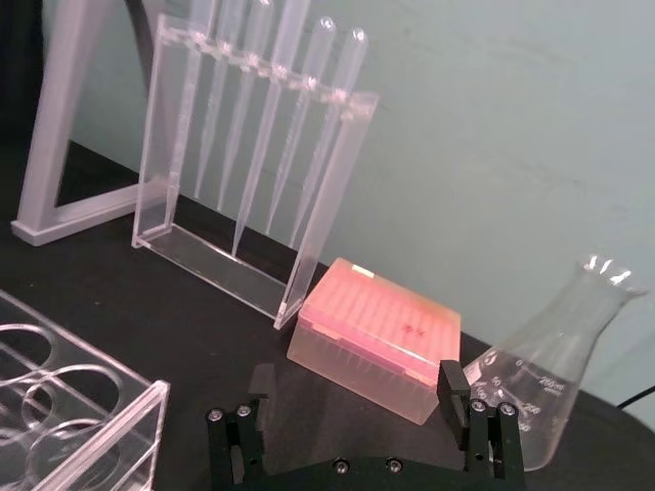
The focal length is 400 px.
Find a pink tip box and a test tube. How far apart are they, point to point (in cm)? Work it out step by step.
Pink tip box: at (374, 337), depth ≈ 27.2 cm
Test tube: at (353, 51), depth ≈ 24.5 cm
Difference across the image ≈ 18.1 cm
Depth difference = 27.2 - 24.5 = 2.7 cm
Straight-line distance = √(difference across the image² + depth difference²) = √(18.1² + 2.7²) = 18.3 cm
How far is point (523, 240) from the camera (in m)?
0.613
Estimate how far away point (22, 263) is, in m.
0.302
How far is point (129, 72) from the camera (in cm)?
77.5
